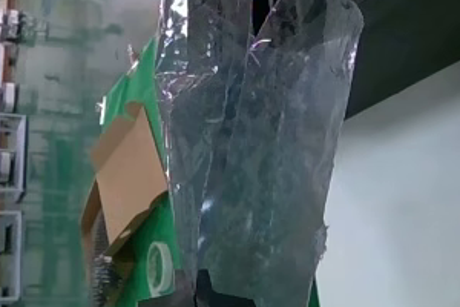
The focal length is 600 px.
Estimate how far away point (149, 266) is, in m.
1.11
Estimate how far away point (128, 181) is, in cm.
120.8
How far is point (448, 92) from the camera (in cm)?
50.6
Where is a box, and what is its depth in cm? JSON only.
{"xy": [131, 178], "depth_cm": 120.4}
